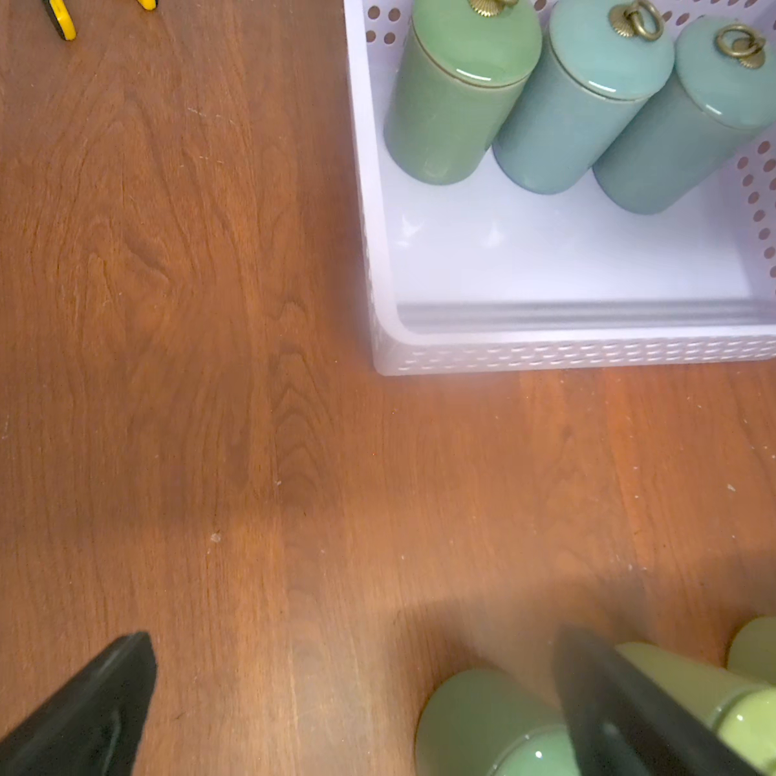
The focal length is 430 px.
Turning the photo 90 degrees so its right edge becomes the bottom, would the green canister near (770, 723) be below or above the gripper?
below
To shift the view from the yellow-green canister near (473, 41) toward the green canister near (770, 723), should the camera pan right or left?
right
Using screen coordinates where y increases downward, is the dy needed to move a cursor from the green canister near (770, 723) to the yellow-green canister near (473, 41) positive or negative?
negative
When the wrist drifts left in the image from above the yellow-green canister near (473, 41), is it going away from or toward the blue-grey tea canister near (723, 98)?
away from
